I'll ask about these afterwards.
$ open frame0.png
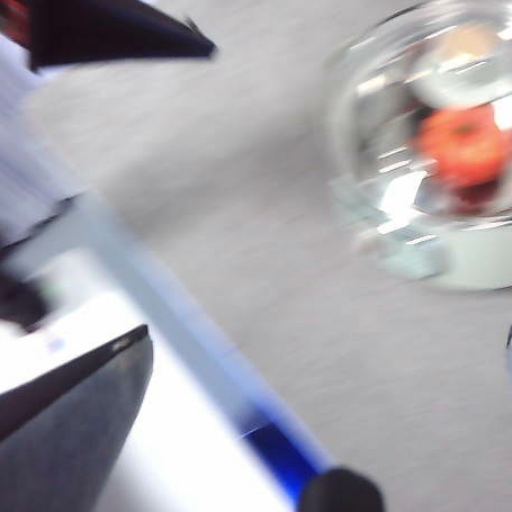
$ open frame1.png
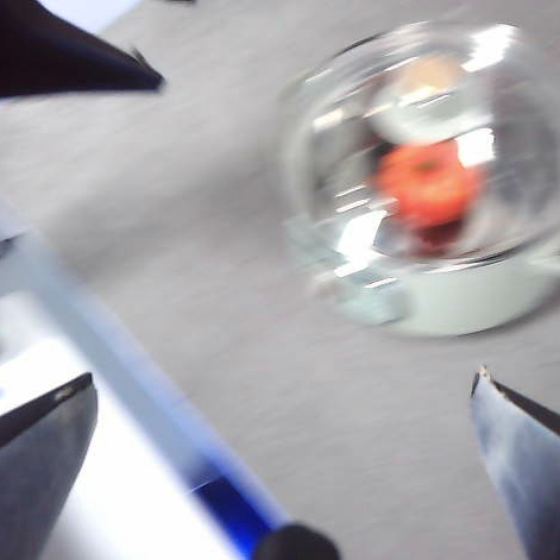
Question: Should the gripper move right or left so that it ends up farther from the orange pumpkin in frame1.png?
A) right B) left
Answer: B) left

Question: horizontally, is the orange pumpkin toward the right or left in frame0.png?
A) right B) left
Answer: A) right

